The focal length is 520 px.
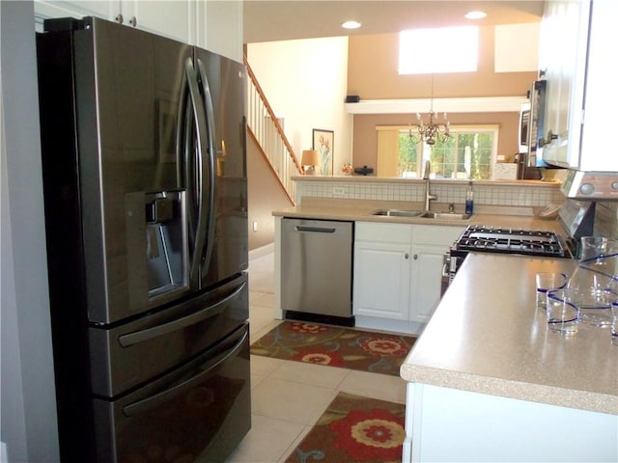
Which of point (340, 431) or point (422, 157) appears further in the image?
point (422, 157)

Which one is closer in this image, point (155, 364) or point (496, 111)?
point (155, 364)

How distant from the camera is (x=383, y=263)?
377 centimetres

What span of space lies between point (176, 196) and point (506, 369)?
1159mm

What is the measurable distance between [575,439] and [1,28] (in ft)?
5.71

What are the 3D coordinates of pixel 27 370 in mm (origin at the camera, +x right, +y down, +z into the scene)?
(-833, 413, 1530)

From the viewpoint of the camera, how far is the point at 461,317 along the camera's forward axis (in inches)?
58.2

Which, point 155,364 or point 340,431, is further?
point 340,431

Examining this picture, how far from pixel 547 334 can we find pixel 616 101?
603mm

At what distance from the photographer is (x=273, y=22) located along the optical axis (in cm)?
429

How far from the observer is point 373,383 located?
3027mm

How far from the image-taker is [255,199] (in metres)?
6.42

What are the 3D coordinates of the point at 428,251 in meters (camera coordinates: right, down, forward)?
(0.84, 0.14, 3.62)

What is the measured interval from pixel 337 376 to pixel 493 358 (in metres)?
2.02

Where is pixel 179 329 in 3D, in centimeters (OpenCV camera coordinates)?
(-45, 34, 178)

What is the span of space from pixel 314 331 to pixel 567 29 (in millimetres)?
2791

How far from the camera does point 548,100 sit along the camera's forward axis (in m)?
2.01

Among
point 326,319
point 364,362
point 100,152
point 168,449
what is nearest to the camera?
point 100,152

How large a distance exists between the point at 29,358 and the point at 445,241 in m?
2.71

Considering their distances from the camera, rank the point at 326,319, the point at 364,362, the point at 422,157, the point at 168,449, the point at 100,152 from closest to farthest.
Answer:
the point at 100,152, the point at 168,449, the point at 364,362, the point at 326,319, the point at 422,157

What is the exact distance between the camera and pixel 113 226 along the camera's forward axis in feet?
4.99

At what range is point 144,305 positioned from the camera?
64.3 inches

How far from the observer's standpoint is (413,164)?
38.9 feet
